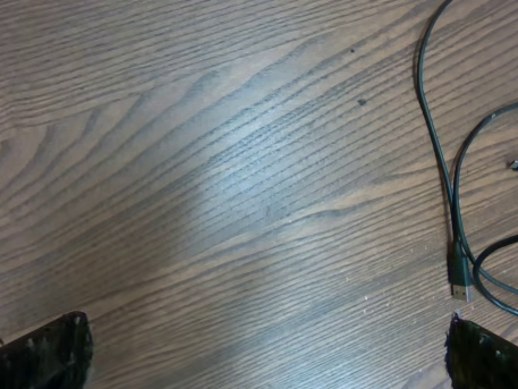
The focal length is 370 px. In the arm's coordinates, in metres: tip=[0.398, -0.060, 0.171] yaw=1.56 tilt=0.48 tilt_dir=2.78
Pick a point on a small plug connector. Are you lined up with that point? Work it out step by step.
Small plug connector: at (458, 262)
Going straight down, the gripper lands at: (229, 249)
Gap right in the picture ~ 0.186 m
Gap up in the picture ~ -0.012 m
Picture right, in the arm's axes = (cos(yaw), sin(yaw)) = (cos(1.56), sin(1.56)) = (0.011, 1.000)
Picture up, in the arm's axes = (-sin(yaw), cos(yaw)) = (-1.000, 0.011)
Move = gap right * picture right + gap up * picture up = 0.186 * (0.011, 1.000) + (-0.012) * (-1.000, 0.011) = (0.014, 0.186) m
Target = tip + move = (0.398, -0.060) + (0.014, 0.186) = (0.412, 0.126) m
Distance to move = sqrt(0.014**2 + 0.186**2) = 0.187 m
Lined up (within 0.02 m)? 0.187 >= 0.02, so no
